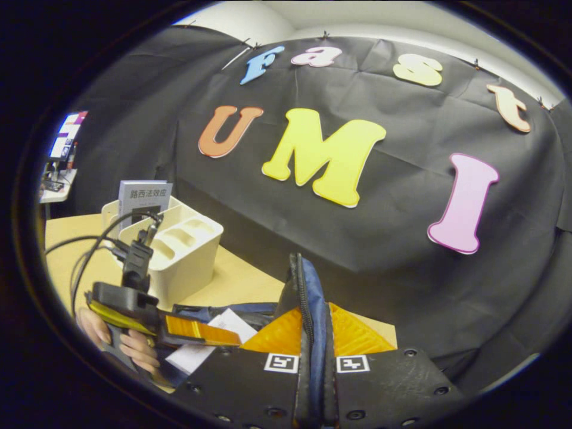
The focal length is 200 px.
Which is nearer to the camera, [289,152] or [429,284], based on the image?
[429,284]

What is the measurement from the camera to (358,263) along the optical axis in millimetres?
495

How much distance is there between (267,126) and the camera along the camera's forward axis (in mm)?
687

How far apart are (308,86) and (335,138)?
326mm

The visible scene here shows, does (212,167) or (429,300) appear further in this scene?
(212,167)

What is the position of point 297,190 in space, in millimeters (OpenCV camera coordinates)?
(33, -86, 603)

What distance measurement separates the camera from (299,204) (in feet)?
1.95

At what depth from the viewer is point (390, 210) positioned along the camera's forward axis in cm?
46.2

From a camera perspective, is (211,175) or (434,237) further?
(211,175)

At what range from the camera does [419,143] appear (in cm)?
43.6

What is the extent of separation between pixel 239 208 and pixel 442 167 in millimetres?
666

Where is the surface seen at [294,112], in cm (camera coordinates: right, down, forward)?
(1.4, -42.7, 63.8)

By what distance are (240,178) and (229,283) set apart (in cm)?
41.8

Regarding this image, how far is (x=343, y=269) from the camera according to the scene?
1.691 feet

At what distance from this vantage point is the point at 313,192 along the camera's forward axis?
57.9 cm

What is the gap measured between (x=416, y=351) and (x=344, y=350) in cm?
3.4

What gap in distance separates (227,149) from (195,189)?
0.25m

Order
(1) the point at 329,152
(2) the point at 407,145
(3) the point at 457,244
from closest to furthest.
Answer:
(3) the point at 457,244 < (2) the point at 407,145 < (1) the point at 329,152

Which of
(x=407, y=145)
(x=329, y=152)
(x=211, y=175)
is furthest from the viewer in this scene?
(x=211, y=175)

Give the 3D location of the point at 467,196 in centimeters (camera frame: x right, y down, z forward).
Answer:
(45.4, -6.7, 34.0)

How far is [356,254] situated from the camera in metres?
0.50

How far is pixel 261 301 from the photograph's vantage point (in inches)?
19.80

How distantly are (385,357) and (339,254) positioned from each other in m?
0.49
